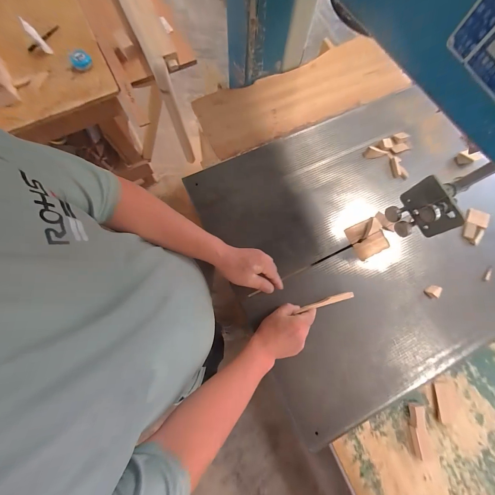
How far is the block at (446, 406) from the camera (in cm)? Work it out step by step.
Edge pixels: (442, 381), (448, 425)
Physical size ~ 11.0 cm
Size in the image = sqrt((448 - 442)**2 + (425 - 381)**2) = 44 px
Focal length ~ 240 px
Distance = focal length * physical size / size in the image = 240 * 11.0 / 44 = 60.0 cm
